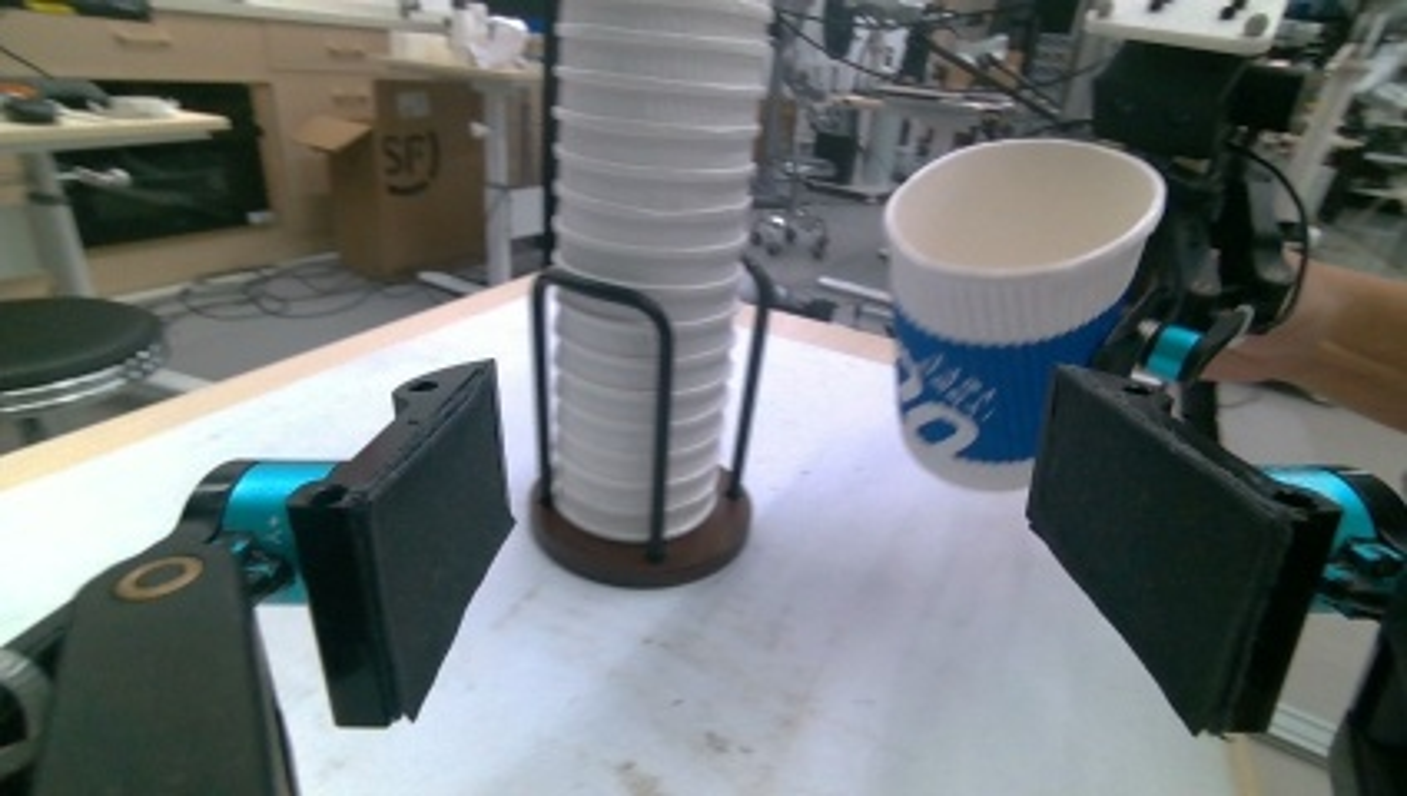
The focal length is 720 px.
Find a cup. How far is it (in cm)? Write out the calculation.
Pixel: (1023, 217)
Endpoints: (920, 462), (1053, 140)
Size in pixels = sqrt((1053 - 920)**2 + (462 - 140)**2) = 348 px
Actual size ~ 11.4 cm
Depth = focal length * actual size / size in pixels = 720 * 11.4 / 348 = 23.6 cm
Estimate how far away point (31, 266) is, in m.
1.526
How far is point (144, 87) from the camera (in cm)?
207.6
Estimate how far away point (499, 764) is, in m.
0.229
